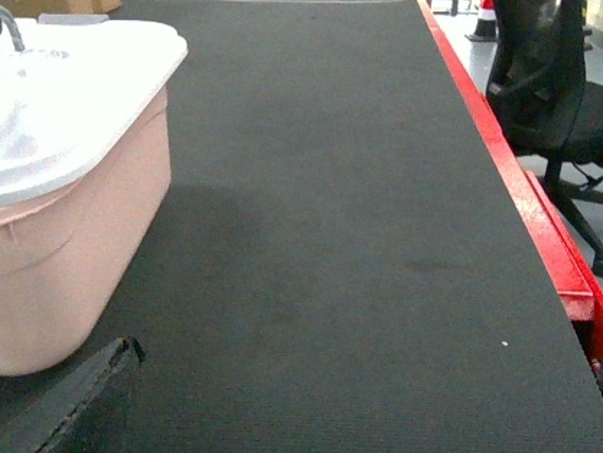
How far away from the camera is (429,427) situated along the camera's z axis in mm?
357

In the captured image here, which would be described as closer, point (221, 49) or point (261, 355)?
point (261, 355)

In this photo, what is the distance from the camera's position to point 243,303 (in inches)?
17.84

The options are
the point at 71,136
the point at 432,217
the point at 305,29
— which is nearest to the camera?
the point at 71,136

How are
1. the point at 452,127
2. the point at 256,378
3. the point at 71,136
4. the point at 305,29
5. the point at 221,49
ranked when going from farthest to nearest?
the point at 305,29, the point at 221,49, the point at 452,127, the point at 256,378, the point at 71,136

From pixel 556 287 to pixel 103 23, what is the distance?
472 millimetres

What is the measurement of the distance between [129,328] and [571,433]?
12.07 inches

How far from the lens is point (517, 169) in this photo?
0.661 m

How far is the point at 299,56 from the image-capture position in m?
1.044

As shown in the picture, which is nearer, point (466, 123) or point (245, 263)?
point (245, 263)

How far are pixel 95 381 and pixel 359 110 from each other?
2.499 ft

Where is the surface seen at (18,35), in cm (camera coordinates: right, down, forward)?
(-22.6, -15.3, 46.7)

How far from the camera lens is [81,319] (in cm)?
38.4

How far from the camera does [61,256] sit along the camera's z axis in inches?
13.66

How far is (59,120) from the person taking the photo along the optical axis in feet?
1.125

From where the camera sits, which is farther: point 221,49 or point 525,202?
point 221,49

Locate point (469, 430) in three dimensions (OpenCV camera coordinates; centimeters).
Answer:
(10.3, 12.6, 35.5)

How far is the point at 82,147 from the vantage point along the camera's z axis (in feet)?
1.072

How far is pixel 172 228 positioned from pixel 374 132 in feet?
1.064

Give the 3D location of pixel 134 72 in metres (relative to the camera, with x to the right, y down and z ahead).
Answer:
(-0.121, -0.112, 0.424)

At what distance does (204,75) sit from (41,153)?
68.6 cm

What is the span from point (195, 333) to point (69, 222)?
0.128m

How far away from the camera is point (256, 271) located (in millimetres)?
487
